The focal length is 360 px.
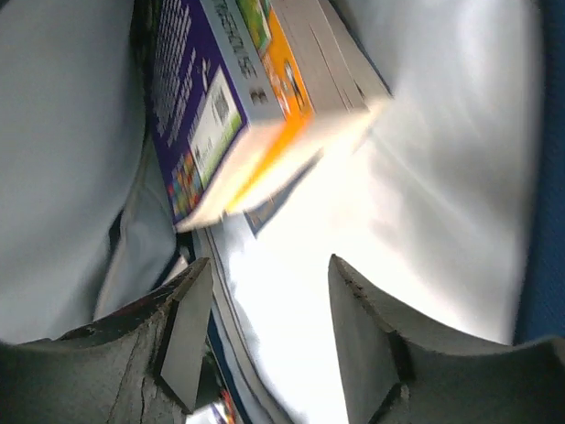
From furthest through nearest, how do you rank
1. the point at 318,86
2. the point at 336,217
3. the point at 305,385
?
the point at 305,385 → the point at 336,217 → the point at 318,86

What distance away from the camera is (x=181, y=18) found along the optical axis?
0.184m

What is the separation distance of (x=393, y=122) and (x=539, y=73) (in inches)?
2.29

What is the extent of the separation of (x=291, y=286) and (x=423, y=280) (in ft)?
0.338

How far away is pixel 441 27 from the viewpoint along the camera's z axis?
138 mm

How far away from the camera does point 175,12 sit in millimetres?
190

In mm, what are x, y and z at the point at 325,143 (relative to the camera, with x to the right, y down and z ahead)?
(21, -33, 172)

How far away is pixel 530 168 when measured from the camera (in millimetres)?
124

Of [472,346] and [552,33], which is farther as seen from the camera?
[552,33]

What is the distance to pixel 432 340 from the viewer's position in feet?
0.234

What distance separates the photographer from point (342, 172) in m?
0.195

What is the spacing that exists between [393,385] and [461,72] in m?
0.118

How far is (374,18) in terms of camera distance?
159 millimetres

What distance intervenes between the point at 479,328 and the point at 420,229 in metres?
0.047

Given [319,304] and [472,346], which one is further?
[319,304]

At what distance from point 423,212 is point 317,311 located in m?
0.102

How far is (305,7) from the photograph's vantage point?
15.3cm

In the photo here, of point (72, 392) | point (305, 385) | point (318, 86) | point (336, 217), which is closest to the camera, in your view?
point (72, 392)

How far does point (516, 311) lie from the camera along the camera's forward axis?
13.6 centimetres

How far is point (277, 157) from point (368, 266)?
77 mm

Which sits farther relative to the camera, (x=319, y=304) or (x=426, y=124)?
(x=319, y=304)

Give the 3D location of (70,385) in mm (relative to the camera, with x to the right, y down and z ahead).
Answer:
(-30, 25, 50)

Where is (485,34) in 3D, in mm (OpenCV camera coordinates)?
(72, -63, 127)
